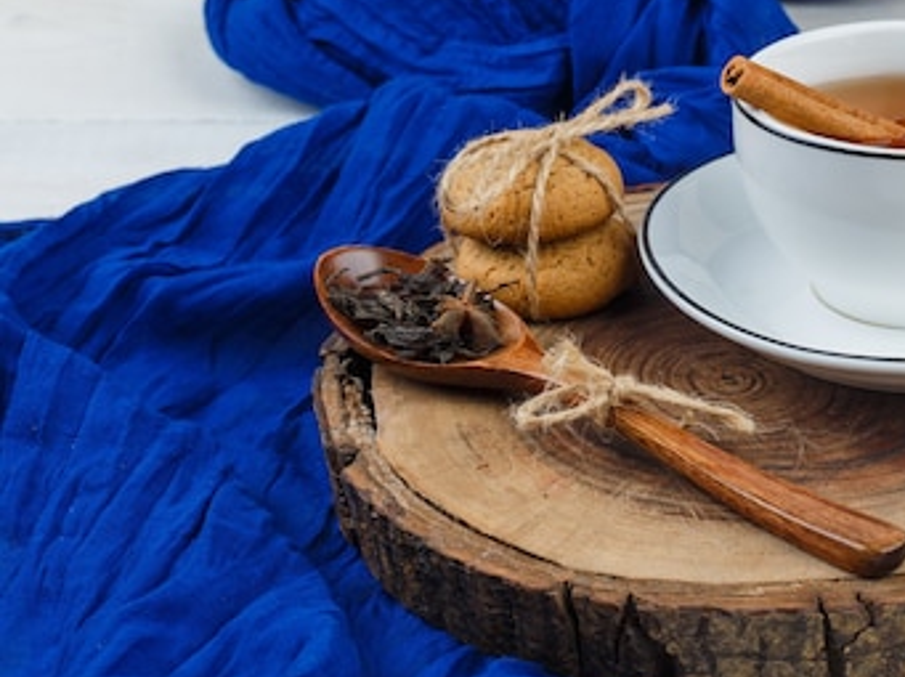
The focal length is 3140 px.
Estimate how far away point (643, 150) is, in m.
1.079
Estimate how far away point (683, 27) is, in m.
1.193
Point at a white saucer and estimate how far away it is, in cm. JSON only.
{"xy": [847, 349], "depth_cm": 86.4}
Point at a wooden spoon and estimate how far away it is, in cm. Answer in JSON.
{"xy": [632, 423], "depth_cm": 85.3}
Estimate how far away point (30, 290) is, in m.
1.028
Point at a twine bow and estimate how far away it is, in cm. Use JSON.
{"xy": [614, 391], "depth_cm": 85.9}
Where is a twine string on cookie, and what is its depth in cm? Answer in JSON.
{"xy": [542, 157], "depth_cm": 92.9}
